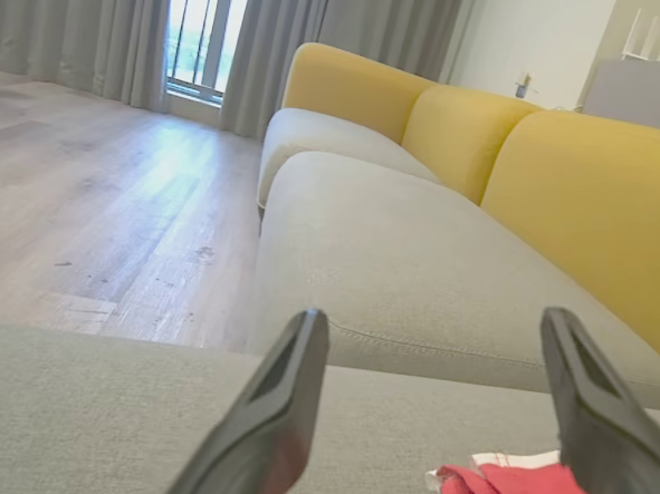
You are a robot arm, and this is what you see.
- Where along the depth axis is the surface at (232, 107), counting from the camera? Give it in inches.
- about 140.8 inches
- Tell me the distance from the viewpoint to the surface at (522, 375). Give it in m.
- about 0.598 meters
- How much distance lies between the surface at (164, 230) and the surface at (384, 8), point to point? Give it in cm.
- about 241.8 centimeters
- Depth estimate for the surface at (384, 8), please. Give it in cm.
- about 345.2 centimeters
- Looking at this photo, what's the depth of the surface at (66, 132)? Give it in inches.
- about 96.9 inches
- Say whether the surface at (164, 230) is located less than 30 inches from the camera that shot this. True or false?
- false
